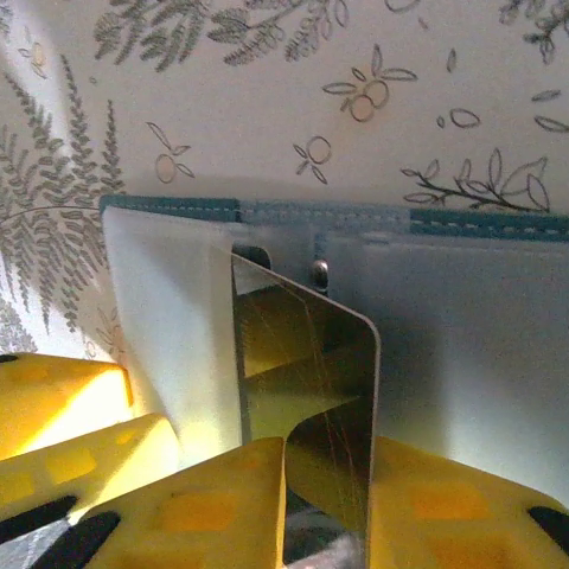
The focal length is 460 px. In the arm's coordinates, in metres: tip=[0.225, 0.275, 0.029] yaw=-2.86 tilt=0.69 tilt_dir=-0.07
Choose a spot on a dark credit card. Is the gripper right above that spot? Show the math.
Dark credit card: pixel (301, 356)
Where the gripper would land: (324, 458)
Offset right in the picture: about -0.008 m
Offset up in the picture: about 0.019 m
Picture right, in the arm's axes = (cos(yaw), sin(yaw)) = (cos(-2.86), sin(-2.86)) = (-0.961, -0.278)
Picture up, in the arm's axes = (-sin(yaw), cos(yaw)) = (0.278, -0.961)
Move = offset right * picture right + offset up * picture up = -0.008 * (-0.961, -0.278) + 0.019 * (0.278, -0.961) = (0.013, -0.016) m
Goal = tip + move = (0.225, 0.275) + (0.013, -0.016) = (0.238, 0.259) m
Length of the move = sqrt(0.013^2 + (-0.016)^2) = 0.021 m
Lined up (within 0.02 m)? 0.021 >= 0.02, so no
